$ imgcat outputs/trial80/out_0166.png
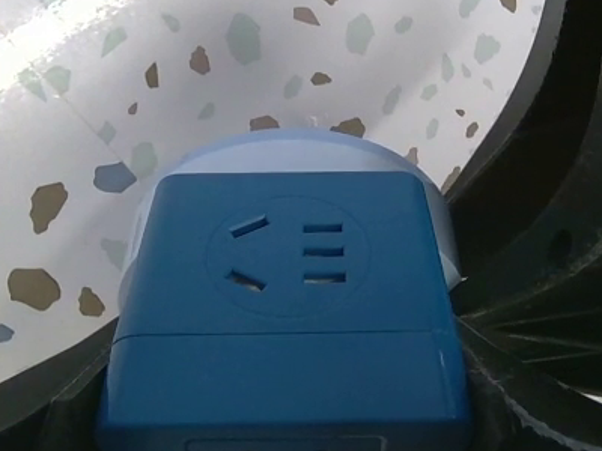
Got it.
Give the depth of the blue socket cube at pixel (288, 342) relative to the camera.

~9.6 centimeters

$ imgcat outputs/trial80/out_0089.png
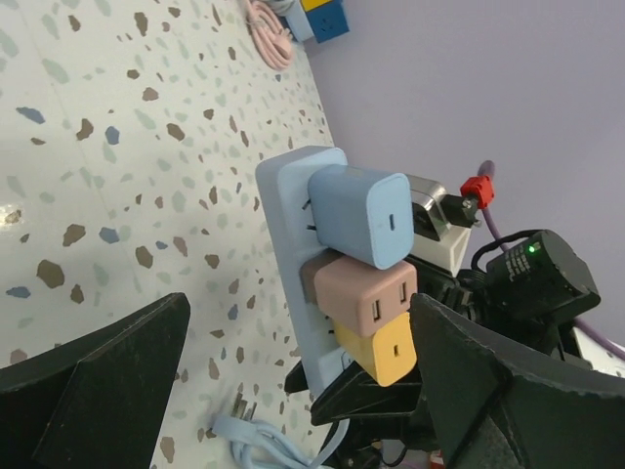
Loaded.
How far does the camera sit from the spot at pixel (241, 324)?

~38.8 centimeters

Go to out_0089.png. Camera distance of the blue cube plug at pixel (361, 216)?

~16.3 centimeters

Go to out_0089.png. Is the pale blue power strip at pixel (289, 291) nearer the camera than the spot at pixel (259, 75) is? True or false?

true

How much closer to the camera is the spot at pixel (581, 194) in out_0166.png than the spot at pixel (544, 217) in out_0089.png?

54.7 centimeters

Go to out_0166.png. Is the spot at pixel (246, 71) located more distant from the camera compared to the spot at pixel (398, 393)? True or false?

true

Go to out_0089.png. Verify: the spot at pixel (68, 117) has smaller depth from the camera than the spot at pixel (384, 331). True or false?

false

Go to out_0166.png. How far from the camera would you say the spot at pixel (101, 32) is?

~22.0 centimeters

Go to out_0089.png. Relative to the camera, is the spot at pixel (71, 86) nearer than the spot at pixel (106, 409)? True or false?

false

